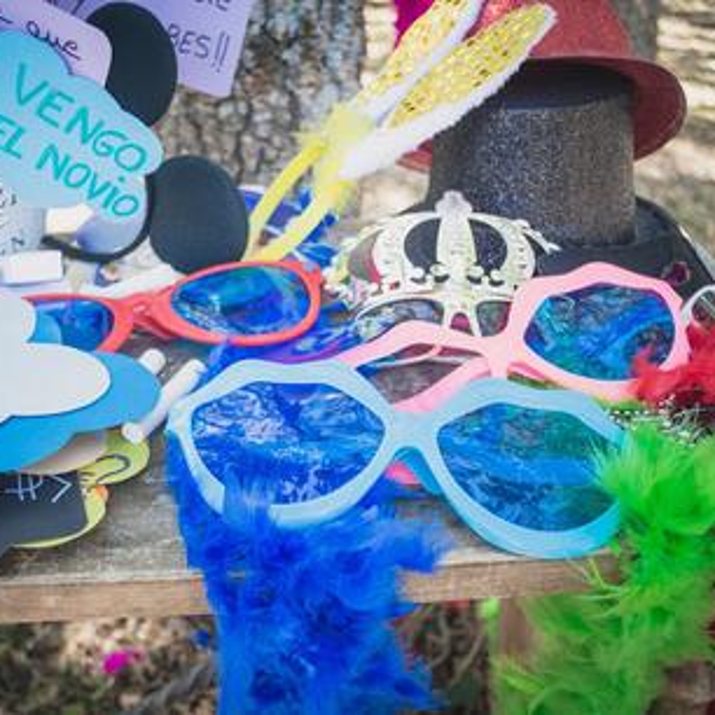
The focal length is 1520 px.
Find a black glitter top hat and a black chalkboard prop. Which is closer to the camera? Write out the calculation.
Black glitter top hat: pixel (564, 174), depth ≈ 107.8 cm
Black chalkboard prop: pixel (10, 526), depth ≈ 85.4 cm
Compare the depths: 85.4 < 107.8
Closer to the camera: black chalkboard prop
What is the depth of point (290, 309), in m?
1.071
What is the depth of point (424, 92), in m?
1.062
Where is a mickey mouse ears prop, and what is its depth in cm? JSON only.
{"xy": [197, 216], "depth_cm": 109.5}
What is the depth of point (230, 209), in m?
1.102
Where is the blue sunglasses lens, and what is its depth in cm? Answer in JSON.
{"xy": [286, 440], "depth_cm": 91.8}
